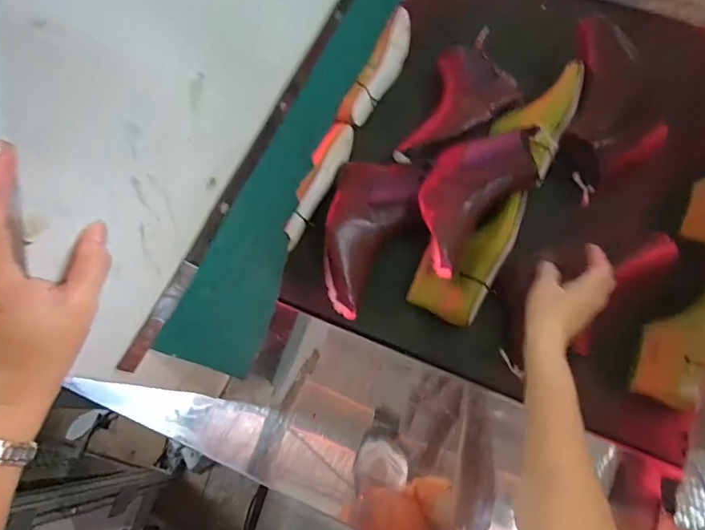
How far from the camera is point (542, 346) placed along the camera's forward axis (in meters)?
0.46

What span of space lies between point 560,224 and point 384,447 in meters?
0.69

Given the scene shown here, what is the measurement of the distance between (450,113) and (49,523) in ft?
3.06

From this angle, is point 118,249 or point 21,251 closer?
point 21,251

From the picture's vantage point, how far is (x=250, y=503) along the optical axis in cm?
121.3

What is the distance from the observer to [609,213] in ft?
2.56

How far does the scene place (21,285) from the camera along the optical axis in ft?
0.88

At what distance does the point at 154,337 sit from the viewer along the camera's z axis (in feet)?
1.40

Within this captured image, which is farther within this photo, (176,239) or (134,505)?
(134,505)

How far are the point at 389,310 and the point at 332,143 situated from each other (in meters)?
0.28

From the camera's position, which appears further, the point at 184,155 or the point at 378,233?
the point at 378,233

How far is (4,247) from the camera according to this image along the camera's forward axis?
9.97 inches

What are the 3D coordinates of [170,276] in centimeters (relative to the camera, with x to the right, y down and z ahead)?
(-16.1, 1.0, 41.5)

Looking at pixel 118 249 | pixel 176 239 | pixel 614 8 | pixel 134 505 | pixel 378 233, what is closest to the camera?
pixel 118 249

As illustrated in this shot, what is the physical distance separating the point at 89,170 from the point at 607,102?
0.84 m

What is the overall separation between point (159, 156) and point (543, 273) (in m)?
0.39

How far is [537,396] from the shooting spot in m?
0.44

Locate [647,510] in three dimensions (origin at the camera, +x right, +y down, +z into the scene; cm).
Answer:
(38.3, 31.8, 59.0)

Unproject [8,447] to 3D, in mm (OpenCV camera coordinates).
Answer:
(-203, 107, 281)

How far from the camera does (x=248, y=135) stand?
444mm

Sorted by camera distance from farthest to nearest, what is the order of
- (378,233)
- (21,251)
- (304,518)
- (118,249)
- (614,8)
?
(304,518)
(614,8)
(378,233)
(118,249)
(21,251)

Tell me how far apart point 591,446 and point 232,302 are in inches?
23.91

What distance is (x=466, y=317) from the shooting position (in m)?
0.67
